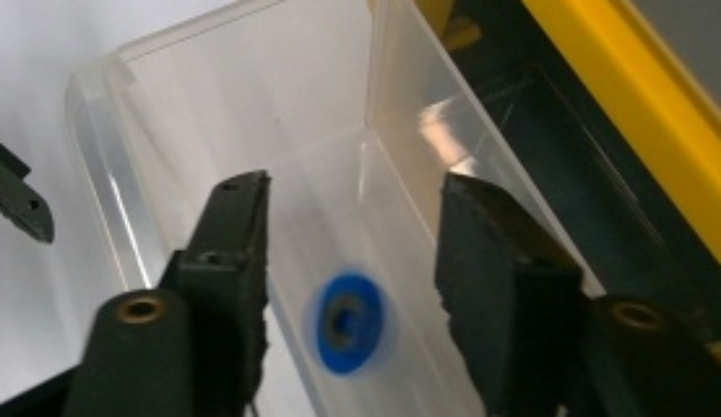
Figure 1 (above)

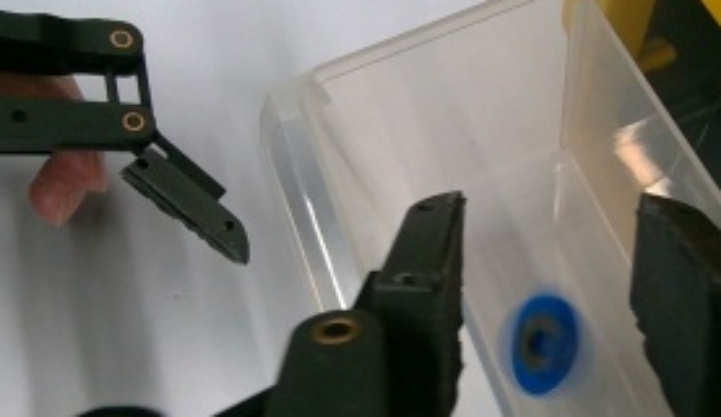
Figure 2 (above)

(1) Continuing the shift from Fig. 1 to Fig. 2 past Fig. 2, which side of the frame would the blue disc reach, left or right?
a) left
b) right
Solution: b) right
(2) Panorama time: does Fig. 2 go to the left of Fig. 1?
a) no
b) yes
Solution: b) yes
